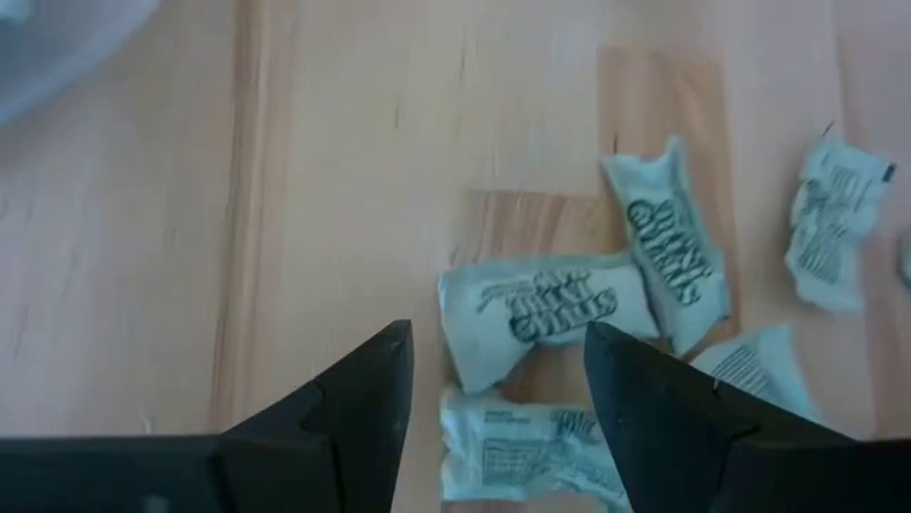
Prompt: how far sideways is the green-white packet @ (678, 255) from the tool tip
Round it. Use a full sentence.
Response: In the left-right direction, the green-white packet @ (678, 255) is displaced from the claw by 2 inches to the right.

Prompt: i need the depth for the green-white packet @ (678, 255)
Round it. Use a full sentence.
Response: Relative to the camera, the green-white packet @ (678, 255) sits at a depth of 5 inches.

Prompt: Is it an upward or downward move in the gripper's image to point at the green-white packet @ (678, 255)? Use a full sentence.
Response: Pointing the TCP at the green-white packet @ (678, 255) means moving it in the image up.

